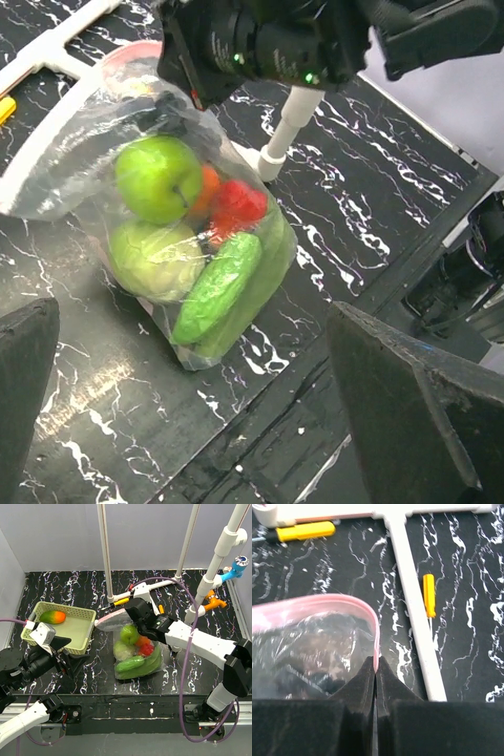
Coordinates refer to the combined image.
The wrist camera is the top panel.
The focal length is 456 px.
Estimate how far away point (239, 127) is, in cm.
67.4
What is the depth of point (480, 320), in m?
0.58
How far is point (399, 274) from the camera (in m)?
0.60
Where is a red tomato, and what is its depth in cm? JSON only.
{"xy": [237, 201], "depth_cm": 43.3}
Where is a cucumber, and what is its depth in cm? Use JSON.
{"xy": [219, 286], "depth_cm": 41.5}
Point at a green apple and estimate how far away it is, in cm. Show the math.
Position in the image: (157, 179)
Opposite edges: (140, 139), (180, 218)
Span in the image = √((180 - 140)² + (218 - 139)²) = 89 px
True span ≈ 7.7 cm
Distance from the camera = focal length · true span / span in the image = 456 · 7.7 / 89 = 39.5 cm
